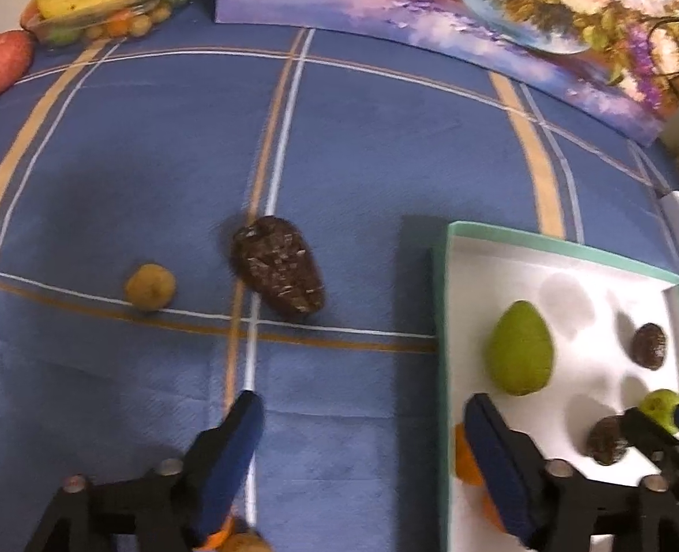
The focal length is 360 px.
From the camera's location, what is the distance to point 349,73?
266 millimetres

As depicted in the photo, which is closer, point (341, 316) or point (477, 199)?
point (341, 316)

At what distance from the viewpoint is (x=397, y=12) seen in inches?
10.93

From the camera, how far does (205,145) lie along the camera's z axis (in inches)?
8.43

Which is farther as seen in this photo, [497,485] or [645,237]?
[645,237]

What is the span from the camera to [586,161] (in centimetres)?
28.9

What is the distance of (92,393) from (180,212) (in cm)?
11.5

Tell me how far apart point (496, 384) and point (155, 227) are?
0.221 meters

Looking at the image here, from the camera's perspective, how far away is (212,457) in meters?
0.076

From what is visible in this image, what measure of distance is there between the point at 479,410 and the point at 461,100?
0.279 m

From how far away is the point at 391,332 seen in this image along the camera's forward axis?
189 millimetres

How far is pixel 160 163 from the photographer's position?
0.204 m

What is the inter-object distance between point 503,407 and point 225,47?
1.177 feet

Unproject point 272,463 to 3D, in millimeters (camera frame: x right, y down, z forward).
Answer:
(-34, 91, 153)

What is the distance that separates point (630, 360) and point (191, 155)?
365mm

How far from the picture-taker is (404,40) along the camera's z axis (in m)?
0.303

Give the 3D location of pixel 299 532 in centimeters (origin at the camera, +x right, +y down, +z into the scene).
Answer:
(-2.2, 12.6, 14.1)

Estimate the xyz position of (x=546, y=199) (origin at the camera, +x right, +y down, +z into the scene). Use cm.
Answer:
(16.6, -6.5, 24.7)

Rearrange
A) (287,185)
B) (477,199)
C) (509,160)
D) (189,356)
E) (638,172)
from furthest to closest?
(638,172), (509,160), (477,199), (287,185), (189,356)

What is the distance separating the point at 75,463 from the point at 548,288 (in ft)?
1.042

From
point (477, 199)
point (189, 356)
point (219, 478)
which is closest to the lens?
point (219, 478)

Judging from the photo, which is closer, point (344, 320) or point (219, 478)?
point (219, 478)

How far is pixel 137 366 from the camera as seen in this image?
6.25 inches
